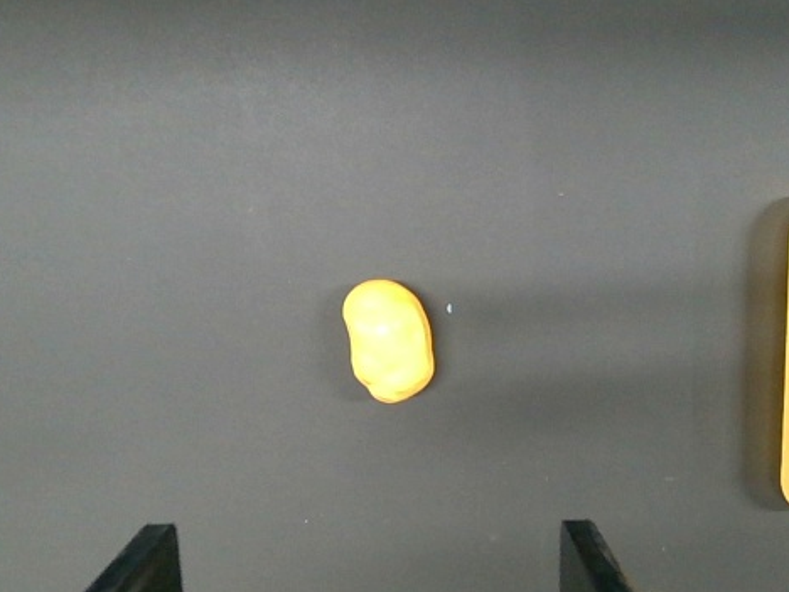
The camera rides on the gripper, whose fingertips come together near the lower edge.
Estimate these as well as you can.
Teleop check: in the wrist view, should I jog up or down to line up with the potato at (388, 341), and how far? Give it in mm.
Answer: up: 18 mm
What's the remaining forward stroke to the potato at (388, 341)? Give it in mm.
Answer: about 310 mm
